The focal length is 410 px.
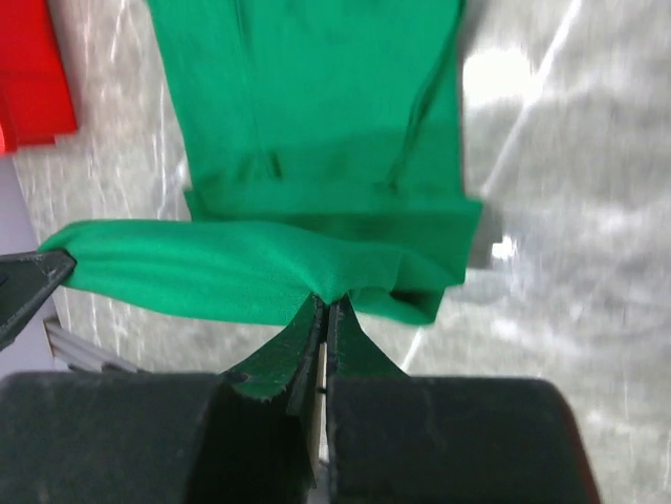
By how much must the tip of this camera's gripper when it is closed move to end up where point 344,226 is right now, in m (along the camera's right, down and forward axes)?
(0.005, -0.035, 0.133)

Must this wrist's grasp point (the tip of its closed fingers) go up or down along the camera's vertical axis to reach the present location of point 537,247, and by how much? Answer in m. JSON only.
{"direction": "up", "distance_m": 0.020}

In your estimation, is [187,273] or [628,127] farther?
[187,273]

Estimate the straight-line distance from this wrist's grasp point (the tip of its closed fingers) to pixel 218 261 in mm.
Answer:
83

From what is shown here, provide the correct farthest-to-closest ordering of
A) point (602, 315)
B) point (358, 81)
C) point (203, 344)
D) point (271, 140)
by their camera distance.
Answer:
1. point (203, 344)
2. point (271, 140)
3. point (358, 81)
4. point (602, 315)

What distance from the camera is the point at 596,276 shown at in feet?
0.694

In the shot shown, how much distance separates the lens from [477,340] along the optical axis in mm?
259

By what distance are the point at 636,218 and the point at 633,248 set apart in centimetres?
1.5

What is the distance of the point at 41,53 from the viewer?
1.360ft

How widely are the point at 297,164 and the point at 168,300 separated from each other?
126mm

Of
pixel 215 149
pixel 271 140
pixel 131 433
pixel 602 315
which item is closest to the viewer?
pixel 131 433

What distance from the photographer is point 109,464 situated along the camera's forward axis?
0.030 m

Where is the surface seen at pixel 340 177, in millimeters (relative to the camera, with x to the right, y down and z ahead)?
(-3, -48, 278)

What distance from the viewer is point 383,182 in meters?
0.260

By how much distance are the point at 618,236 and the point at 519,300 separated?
0.061 m

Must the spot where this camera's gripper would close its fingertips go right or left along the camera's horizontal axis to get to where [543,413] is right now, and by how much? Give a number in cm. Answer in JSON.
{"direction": "right", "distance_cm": 2.1}

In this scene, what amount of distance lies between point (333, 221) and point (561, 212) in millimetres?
141

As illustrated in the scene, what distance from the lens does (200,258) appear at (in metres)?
0.215

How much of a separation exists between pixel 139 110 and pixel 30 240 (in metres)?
0.430

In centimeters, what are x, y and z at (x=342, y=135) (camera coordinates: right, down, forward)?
(-0.1, -7.3, 26.5)

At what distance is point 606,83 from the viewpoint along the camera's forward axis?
0.187 m

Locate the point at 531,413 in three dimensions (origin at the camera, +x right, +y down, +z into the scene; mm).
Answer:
(14, 13, 32)

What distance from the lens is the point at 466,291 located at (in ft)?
0.833

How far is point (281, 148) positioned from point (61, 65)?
316 millimetres

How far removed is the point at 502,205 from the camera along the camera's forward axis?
0.746 ft

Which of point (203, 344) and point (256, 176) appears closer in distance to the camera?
point (256, 176)

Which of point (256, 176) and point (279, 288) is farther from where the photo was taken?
point (256, 176)
